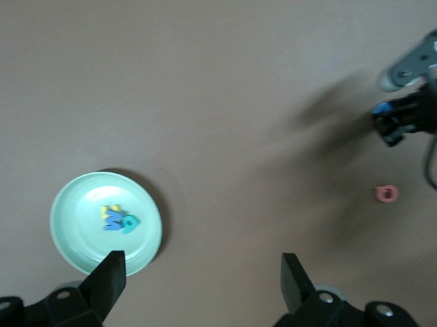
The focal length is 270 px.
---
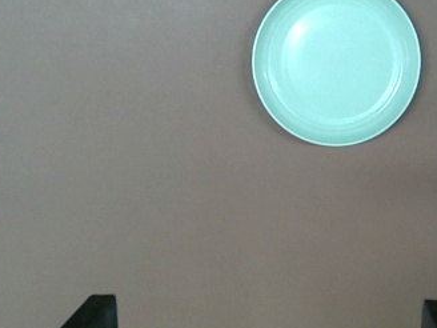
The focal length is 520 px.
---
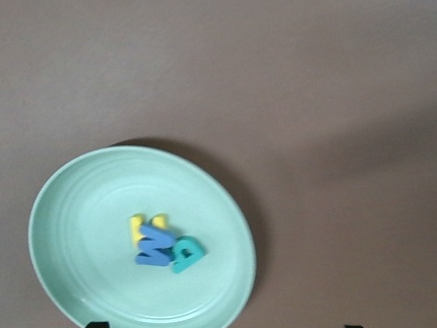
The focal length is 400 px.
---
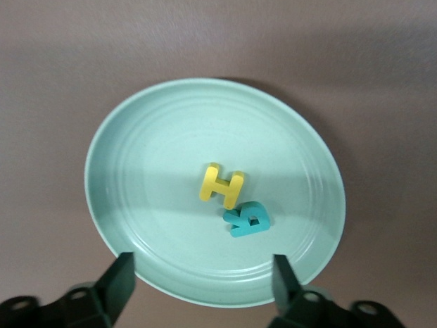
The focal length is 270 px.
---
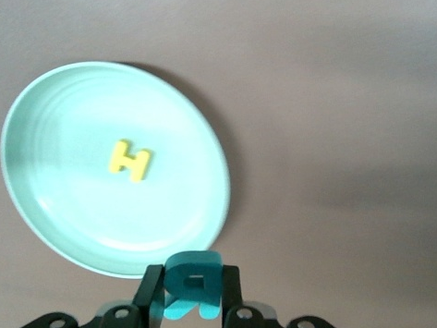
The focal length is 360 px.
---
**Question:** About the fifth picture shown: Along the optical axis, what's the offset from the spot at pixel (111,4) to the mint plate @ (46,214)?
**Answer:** 6.7 cm

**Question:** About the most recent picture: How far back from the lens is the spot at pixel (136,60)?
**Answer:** 28.4 cm

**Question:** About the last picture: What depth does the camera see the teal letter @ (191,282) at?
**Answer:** 14.6 cm

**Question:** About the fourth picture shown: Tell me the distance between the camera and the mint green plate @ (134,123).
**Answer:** 20.4 cm

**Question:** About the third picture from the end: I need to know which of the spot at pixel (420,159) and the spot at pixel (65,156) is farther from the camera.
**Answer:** The spot at pixel (65,156)

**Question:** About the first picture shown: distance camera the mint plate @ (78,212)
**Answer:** 48.6 cm

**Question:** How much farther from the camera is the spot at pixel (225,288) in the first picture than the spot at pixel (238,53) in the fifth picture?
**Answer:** 23.3 cm

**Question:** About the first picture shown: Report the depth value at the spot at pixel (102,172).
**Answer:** 45.1 cm

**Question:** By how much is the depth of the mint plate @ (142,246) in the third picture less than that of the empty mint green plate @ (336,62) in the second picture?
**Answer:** 26.1 cm

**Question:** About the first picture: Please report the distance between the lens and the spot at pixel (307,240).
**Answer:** 48.6 cm

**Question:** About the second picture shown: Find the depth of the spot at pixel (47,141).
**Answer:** 70.9 cm

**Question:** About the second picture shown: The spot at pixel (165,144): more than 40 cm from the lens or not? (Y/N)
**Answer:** Y

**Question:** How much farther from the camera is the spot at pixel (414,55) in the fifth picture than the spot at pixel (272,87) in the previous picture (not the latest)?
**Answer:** 6.6 cm

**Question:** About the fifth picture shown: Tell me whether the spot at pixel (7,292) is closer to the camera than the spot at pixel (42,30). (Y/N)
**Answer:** N

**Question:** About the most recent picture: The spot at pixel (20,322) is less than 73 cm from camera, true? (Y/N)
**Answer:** Y

